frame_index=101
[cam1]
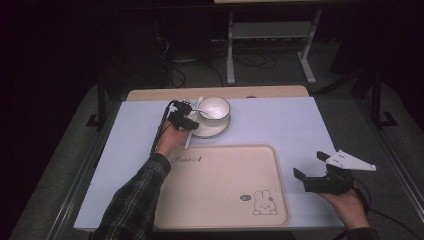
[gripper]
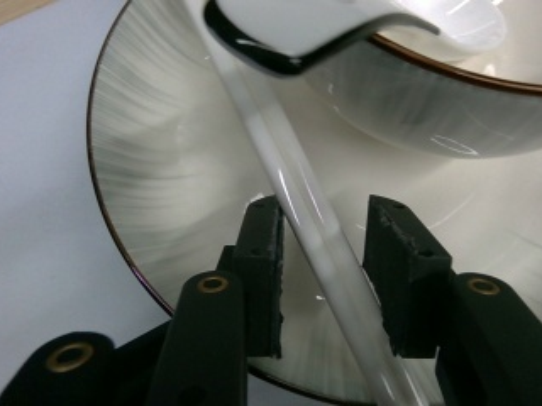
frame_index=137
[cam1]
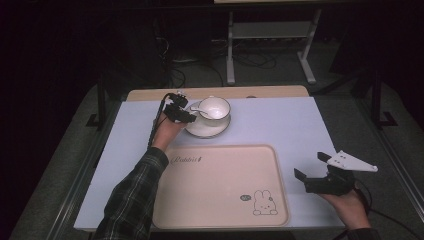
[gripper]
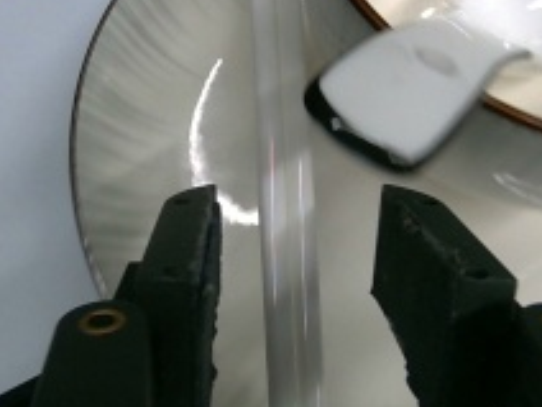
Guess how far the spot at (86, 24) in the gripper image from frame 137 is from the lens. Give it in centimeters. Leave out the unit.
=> 17.7
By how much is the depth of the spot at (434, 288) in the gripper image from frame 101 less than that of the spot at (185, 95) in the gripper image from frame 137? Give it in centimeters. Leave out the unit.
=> 8.7
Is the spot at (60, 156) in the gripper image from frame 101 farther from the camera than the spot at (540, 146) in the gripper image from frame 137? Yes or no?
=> yes
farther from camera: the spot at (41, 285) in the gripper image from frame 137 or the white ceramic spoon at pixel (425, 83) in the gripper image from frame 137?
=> spot at (41, 285) in the gripper image from frame 137
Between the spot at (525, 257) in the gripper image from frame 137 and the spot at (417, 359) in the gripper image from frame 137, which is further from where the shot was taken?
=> spot at (525, 257) in the gripper image from frame 137
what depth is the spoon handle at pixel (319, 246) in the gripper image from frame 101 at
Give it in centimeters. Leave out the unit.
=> 8.9
